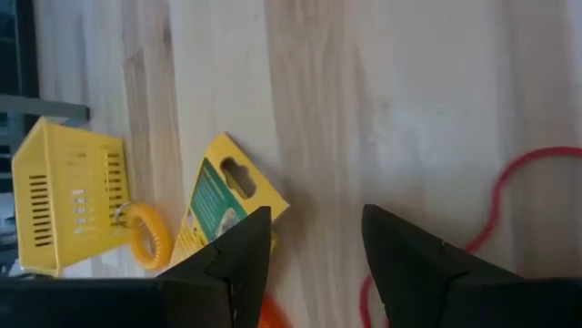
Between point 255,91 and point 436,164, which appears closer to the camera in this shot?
point 436,164

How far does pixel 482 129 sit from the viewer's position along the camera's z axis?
8.9 cm

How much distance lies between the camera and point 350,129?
117 millimetres

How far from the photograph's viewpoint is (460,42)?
0.300ft

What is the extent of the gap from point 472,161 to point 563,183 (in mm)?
22

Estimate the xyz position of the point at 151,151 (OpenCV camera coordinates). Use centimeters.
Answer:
(-10.8, -1.2, 22.4)

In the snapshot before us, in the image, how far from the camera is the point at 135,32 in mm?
234

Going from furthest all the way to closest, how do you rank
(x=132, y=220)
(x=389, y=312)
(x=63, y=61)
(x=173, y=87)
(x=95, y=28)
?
(x=63, y=61)
(x=95, y=28)
(x=132, y=220)
(x=173, y=87)
(x=389, y=312)

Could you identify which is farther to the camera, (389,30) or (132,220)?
(132,220)

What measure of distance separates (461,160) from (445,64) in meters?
0.032

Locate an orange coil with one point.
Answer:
(148, 234)

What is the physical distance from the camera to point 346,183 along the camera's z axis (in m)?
0.119

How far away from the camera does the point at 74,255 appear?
0.205 metres

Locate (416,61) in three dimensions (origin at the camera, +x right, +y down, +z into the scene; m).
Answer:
(0.042, -0.036, 0.100)

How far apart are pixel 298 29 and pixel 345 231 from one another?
0.090 metres

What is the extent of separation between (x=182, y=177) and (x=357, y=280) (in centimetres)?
13.3

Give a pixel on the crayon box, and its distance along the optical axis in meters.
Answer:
(223, 202), 0.144 meters

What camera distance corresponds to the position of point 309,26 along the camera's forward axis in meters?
0.127

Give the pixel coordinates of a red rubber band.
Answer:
[492, 210]

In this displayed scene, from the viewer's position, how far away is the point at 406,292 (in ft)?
0.242
